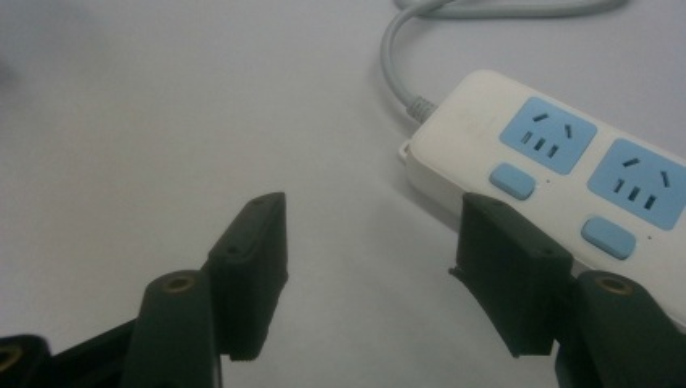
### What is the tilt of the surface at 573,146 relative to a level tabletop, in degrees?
1

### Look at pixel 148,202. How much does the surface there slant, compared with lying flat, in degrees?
0

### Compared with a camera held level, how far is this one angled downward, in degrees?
63

